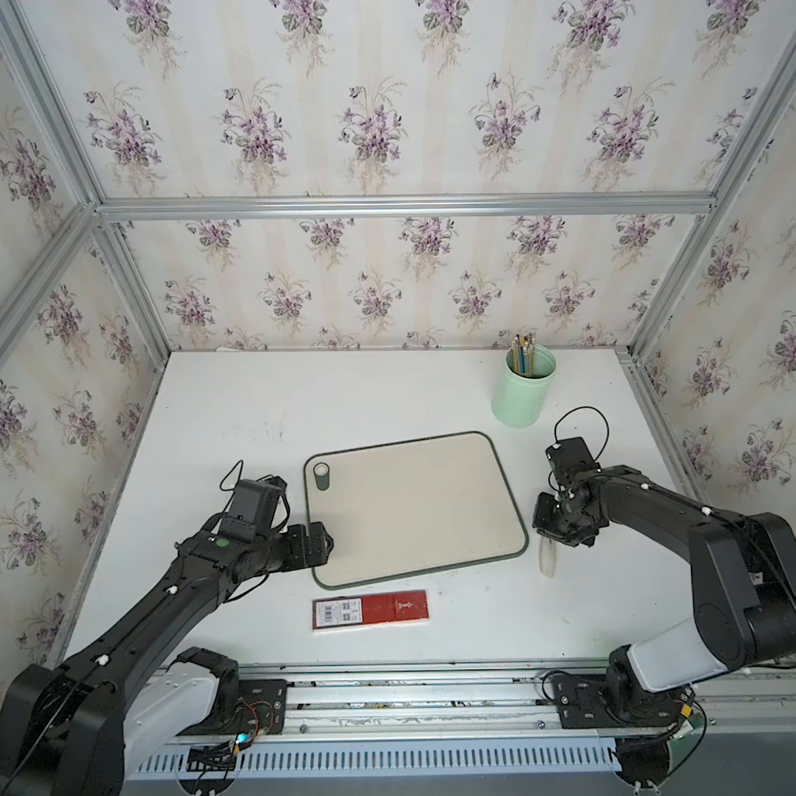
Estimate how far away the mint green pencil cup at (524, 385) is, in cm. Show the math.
Actual span ~ 18.6 cm
Endpoints: (510, 425), (537, 345)
Span in pixels = sqrt((537 - 510)**2 + (425 - 345)**2) = 84 px
Focal length ~ 500 px
Distance from the camera = focal length * actual span / span in pixels = 500 * 18.6 / 84 = 110.7 cm
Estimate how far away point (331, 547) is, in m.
0.833
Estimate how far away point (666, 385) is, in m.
1.189
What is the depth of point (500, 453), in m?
1.050
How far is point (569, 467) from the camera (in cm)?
75.4
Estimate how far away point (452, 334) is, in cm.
124.4
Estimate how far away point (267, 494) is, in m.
0.690
